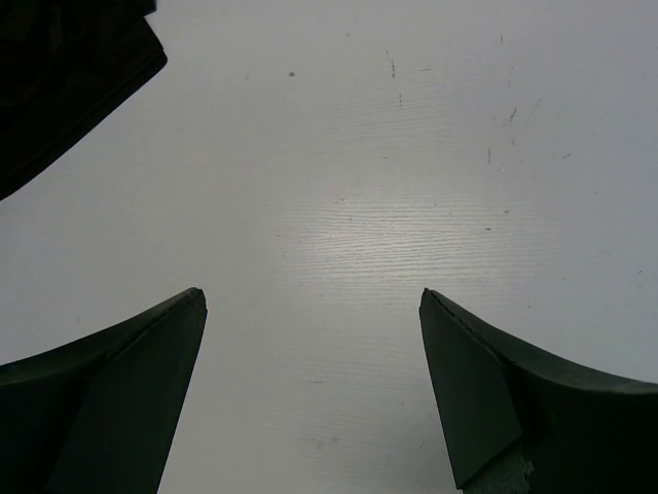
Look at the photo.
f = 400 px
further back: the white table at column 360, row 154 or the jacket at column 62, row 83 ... jacket
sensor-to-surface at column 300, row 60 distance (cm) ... 45
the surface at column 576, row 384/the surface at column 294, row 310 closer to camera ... surface at column 576, row 384
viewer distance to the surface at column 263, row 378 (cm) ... 39
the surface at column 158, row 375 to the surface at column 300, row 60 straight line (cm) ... 42
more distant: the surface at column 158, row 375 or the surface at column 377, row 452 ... surface at column 377, row 452
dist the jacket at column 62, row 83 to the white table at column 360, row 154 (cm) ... 41
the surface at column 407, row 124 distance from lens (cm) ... 40
